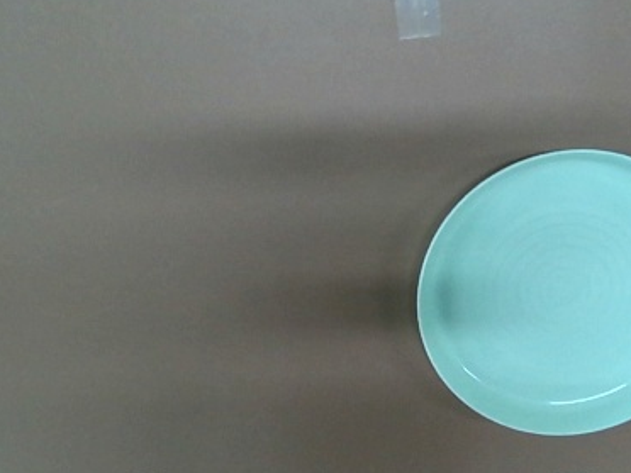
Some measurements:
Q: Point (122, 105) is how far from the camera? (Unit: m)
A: 0.391 m.
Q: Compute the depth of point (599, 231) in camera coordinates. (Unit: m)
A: 0.376 m.
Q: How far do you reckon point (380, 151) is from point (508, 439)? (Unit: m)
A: 0.212 m.
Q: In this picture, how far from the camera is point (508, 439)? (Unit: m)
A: 0.426 m.
